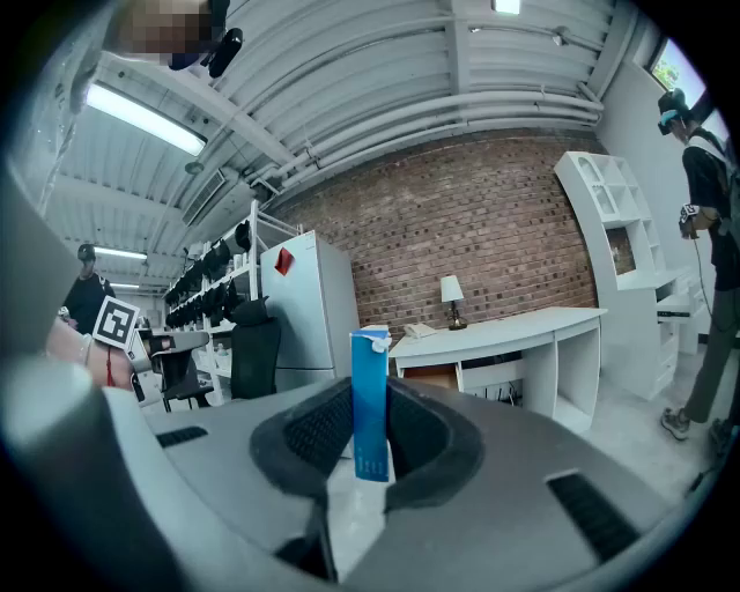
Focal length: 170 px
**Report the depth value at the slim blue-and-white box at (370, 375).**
It's 0.098 meters away.

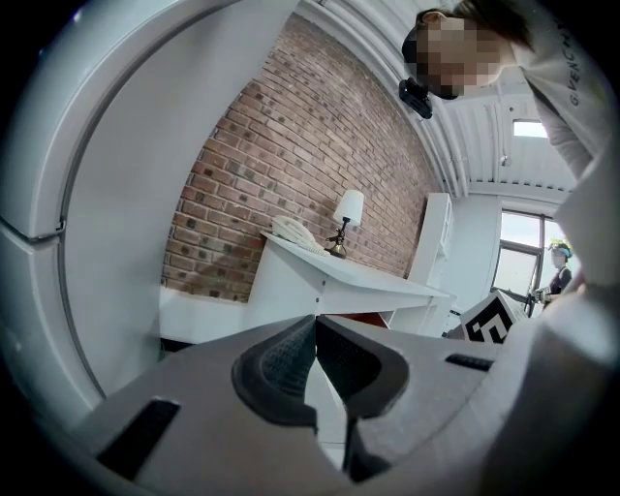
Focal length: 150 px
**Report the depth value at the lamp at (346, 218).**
It's 0.756 meters away.

